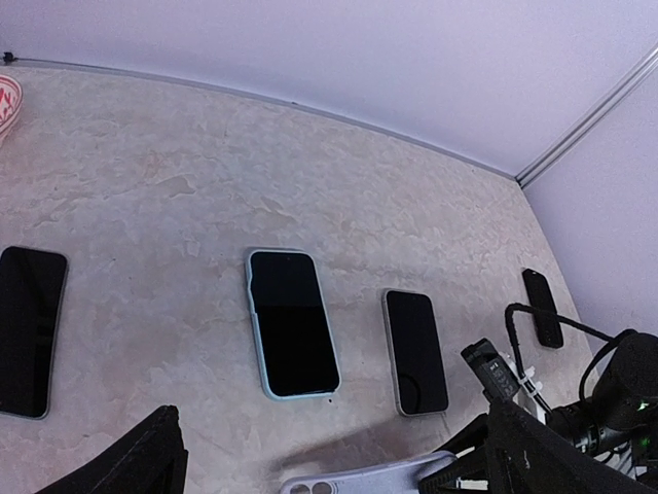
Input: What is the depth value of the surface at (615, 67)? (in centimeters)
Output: 56.2
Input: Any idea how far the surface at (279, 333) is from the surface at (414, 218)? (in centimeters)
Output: 29.6
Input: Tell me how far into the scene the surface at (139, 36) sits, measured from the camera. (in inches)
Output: 16.0
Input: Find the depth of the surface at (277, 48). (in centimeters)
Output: 48.4
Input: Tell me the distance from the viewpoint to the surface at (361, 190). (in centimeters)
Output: 50.6
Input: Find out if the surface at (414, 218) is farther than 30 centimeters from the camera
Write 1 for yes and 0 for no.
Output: 1
